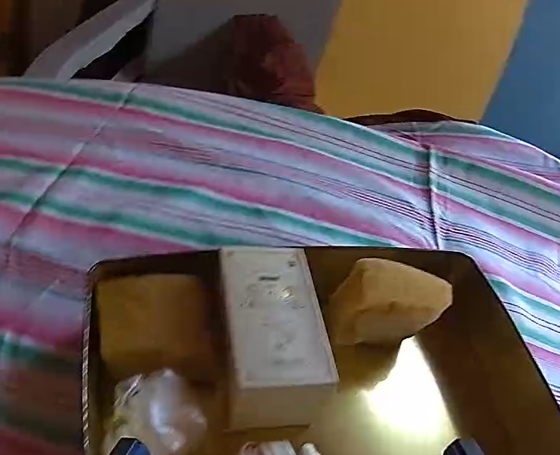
depth from camera for the surface at (x=52, y=393)
A) 6 in B) 9 in C) 14 in D) 4 in
B
is the surface at (x=170, y=293) closer than 24 in to the camera
A) Yes B) No
A
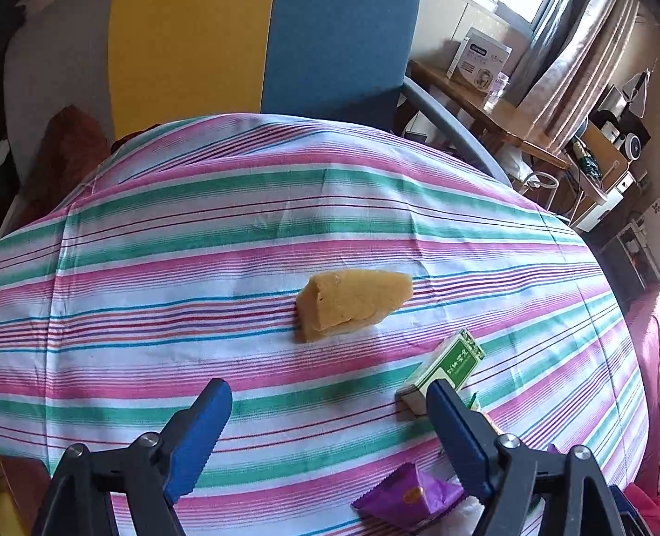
depth from camera for the surface at (x=469, y=294)
A) 10 in B) 19 in
A
is the surface at (x=268, y=463) closer than 8 in to the camera
A) No B) Yes
B
